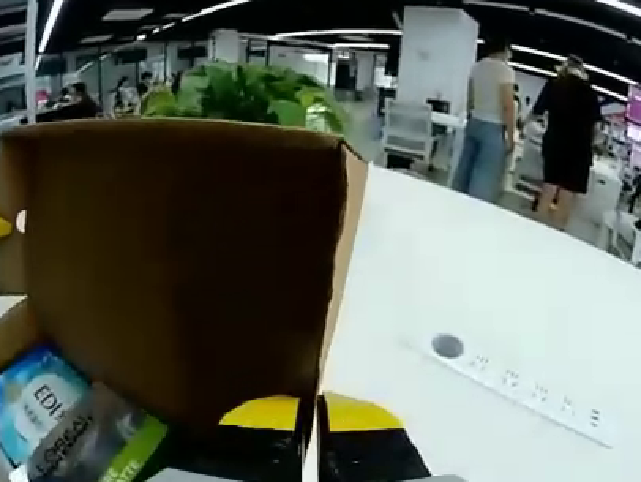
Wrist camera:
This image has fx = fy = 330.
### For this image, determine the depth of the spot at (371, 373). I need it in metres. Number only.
0.322

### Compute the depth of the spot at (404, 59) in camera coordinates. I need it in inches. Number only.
193.1

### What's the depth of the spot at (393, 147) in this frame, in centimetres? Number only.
309.2

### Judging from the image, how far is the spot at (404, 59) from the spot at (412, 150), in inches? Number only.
116.4

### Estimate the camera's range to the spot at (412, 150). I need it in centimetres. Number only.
300.4

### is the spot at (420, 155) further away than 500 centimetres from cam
No.

